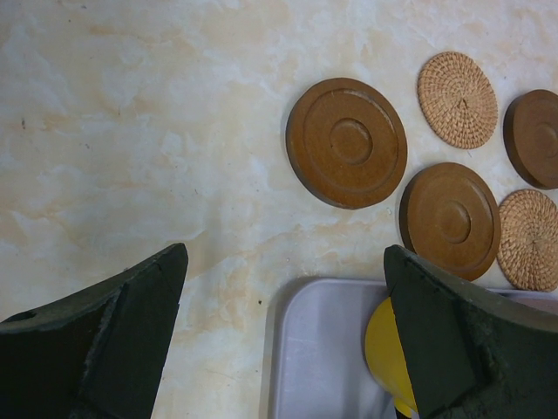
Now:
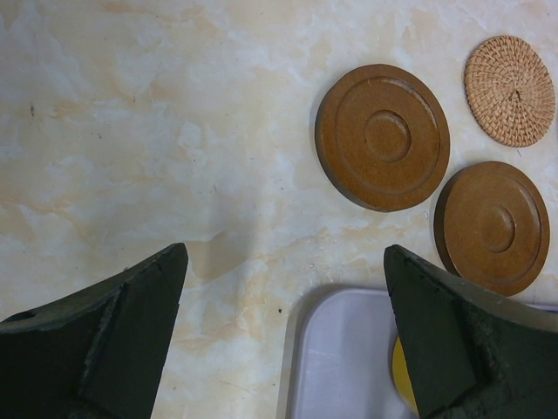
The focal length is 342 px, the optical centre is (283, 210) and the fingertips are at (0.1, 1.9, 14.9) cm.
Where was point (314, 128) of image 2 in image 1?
[285, 135]
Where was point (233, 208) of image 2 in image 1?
[213, 209]
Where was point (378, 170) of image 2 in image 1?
[344, 172]
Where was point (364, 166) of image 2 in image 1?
[331, 168]
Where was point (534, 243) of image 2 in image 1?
[487, 235]
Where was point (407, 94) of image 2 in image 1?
[367, 104]
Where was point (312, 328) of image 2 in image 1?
[290, 317]
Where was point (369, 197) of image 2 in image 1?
[336, 196]
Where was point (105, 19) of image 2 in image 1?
[90, 40]
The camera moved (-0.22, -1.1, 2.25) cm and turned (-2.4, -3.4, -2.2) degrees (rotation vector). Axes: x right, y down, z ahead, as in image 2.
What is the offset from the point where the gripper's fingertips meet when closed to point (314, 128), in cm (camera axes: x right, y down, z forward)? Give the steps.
Match in image 1: (285, 135)
Lens distortion: small
Without the rotation = (285, 135) rotated by (2.4, 3.4, 2.2) degrees = (309, 120)
Disparity in y = 120 - 128 = -8 px, too small to triangulate
Estimated depth ≈ 24.4 cm
Right of the camera = (x - centre x) · depth / focal length = (314 - 283) · 24.4 / 342 = 2.2 cm
Down from the camera = (y - centre y) · depth / focal length = (128 - 210) · 24.4 / 342 = -5.9 cm
Offset = (right, down, depth) - fingertips = (2.2, -5.9, 24.4) - (0.1, 1.9, 14.9) = (2.1, -7.8, 9.5) cm
Is that point where the fingertips would close? no
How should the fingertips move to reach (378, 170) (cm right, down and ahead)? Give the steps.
Match in image 1: (344, 172)
Lens distortion: small
Without the rotation = (344, 172) rotated by (2.4, 3.4, 2.2) degrees = (367, 160)
Disparity in x = 367 - 378 = -11 px
Pixels from centre = 367 - 283 = 84 px
Depth = (focal length · move right - pixels from centre · move ahead) / disparity = (342 · (-0.22) - 84 · 2.25) / (-11) = (-75.24 - 189) / (-11) = -264.24 / (-11) = 24.0 cm
Right of the camera = (x - centre x) · depth / focal length = (378 - 283) · 24.0 / 342 = 6.7 cm
Down from the camera = (y - centre y) · depth / focal length = (170 - 210) · 24.0 / 342 = -2.8 cm
Offset = (right, down, depth) - fingertips = (6.7, -2.8, 24.0) - (0.1, 1.9, 14.9) = (6.6, -4.7, 9.1) cm
Is that point where the fingertips would close? no
